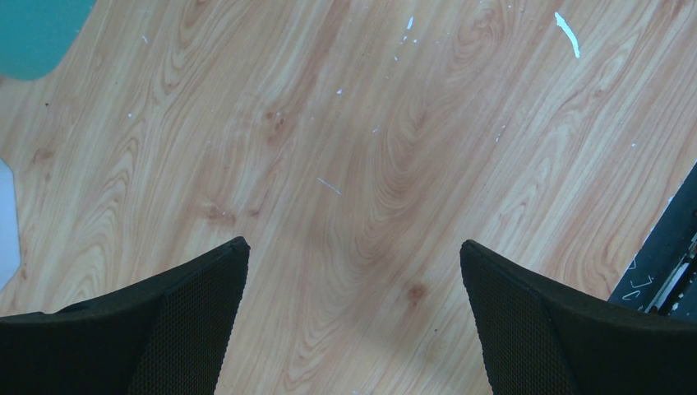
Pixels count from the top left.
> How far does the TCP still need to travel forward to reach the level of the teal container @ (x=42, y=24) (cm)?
20.5
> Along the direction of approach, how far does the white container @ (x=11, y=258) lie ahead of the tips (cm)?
8.1
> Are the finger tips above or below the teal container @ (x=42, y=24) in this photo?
below
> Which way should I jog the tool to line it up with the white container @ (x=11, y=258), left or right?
left
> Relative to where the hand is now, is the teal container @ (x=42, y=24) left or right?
left
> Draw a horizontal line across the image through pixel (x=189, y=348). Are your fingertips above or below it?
above
